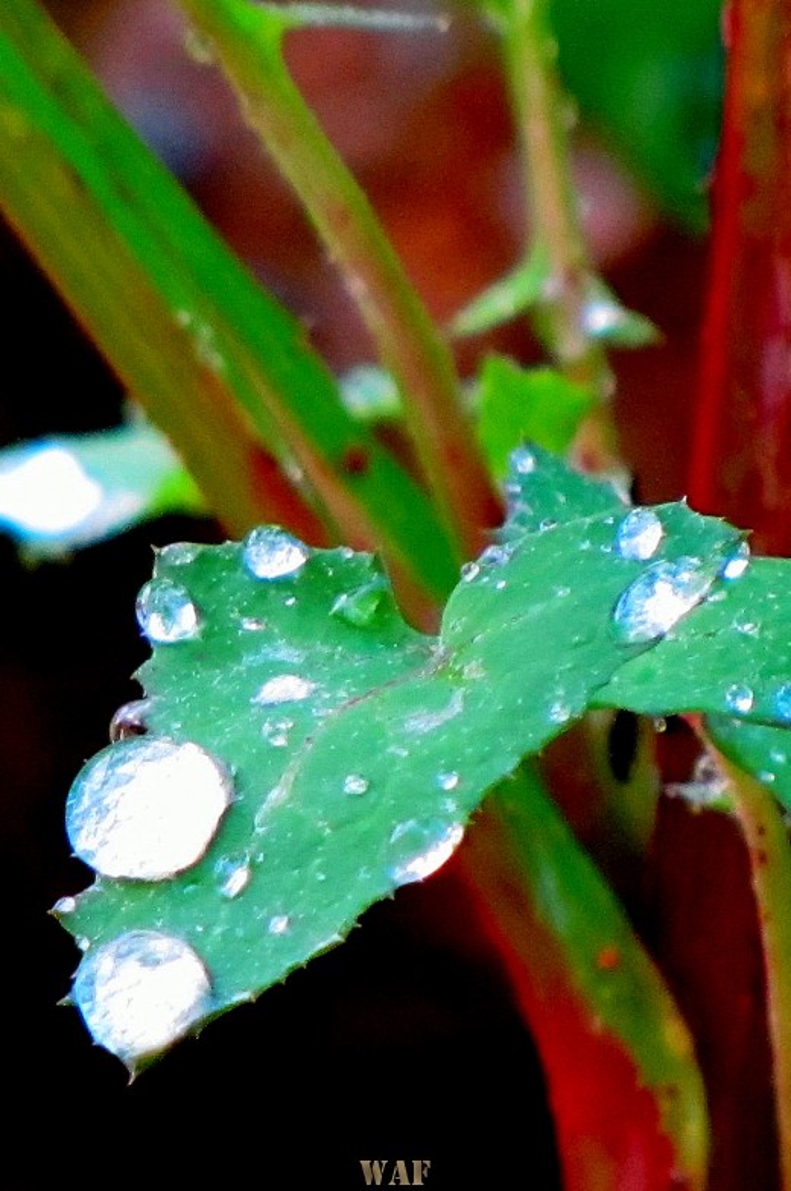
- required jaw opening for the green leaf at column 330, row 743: 1.2 cm
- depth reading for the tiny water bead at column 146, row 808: 5.5 cm
